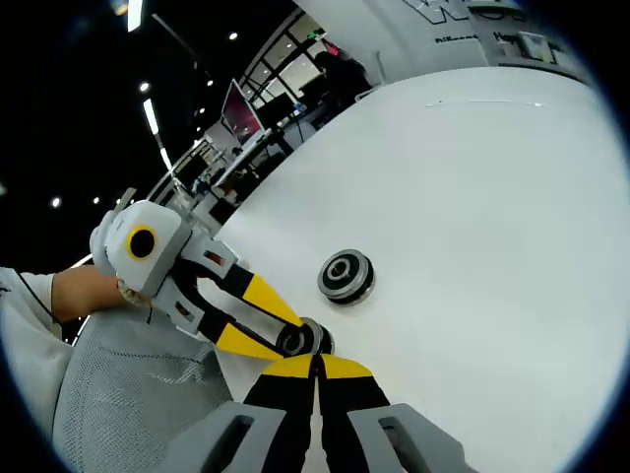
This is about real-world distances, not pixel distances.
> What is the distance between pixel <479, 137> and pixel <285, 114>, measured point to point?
About 92.7 inches, straight-line.
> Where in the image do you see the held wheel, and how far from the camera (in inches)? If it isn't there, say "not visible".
<300, 338>, 5.3 inches
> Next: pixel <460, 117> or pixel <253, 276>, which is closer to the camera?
Pixel <253, 276>, by the look of it.
